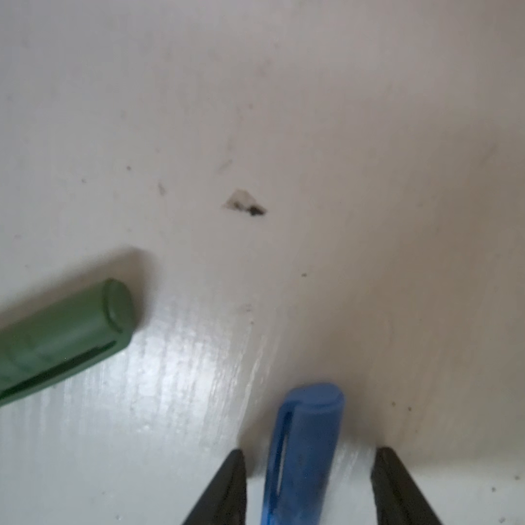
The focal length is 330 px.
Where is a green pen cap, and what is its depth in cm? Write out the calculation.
Position in the image: (19, 352)
Edge pixels: (6, 327), (38, 391)
Size in the image = √((38 - 6)² + (391 - 327)²) = 72 px
Actual size ≈ 1.8 cm
Distance from the camera = focal length · actual size / size in the image = 330 · 1.8 / 72 = 8.2 cm
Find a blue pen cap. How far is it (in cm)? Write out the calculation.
Position in the image: (302, 478)
Edge pixels: (266, 473), (326, 486)
Size in the image = √((326 - 266)² + (486 - 473)²) = 61 px
Actual size ≈ 1.7 cm
Distance from the camera = focal length · actual size / size in the image = 330 · 1.7 / 61 = 9.2 cm
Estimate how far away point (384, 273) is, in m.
0.083
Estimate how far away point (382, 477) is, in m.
0.084
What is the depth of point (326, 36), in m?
0.068
